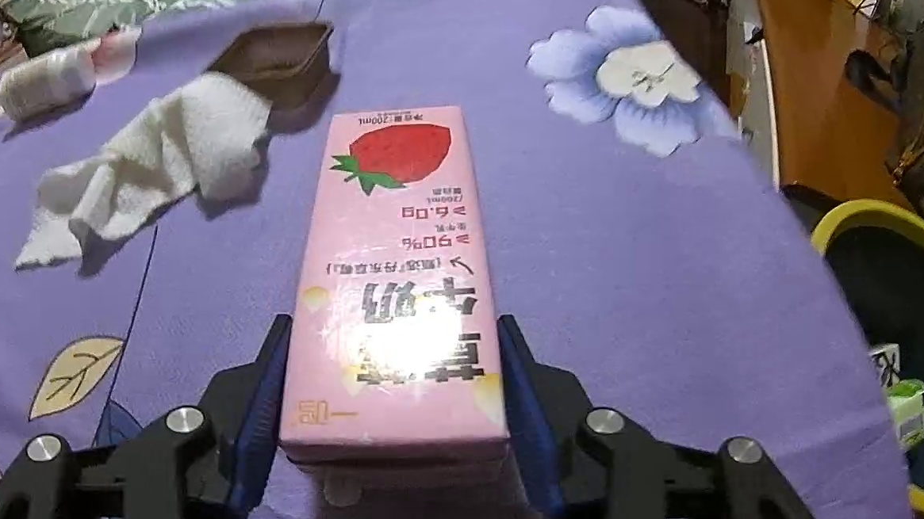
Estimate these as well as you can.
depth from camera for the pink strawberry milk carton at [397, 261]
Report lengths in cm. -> 11.9 centimetres
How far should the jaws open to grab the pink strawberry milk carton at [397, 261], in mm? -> 46 millimetres
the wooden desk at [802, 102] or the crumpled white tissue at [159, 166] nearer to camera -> the crumpled white tissue
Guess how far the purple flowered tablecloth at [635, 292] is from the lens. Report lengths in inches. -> 6.4 inches
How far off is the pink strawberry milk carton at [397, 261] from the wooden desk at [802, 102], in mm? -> 753 millimetres
